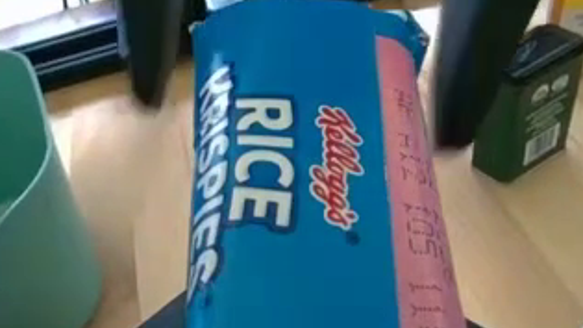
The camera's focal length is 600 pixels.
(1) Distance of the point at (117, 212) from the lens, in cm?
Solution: 42.4
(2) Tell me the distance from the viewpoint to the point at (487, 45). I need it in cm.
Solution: 10.2
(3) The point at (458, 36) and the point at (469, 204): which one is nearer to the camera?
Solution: point at (458, 36)
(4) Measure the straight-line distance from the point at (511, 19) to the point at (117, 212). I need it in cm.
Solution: 36.5
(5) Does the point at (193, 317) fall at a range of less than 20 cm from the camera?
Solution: yes
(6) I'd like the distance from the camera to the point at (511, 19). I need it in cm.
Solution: 10.2
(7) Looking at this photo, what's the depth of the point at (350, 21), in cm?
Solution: 8.7
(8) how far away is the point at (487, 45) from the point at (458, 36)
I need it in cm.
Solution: 0.6
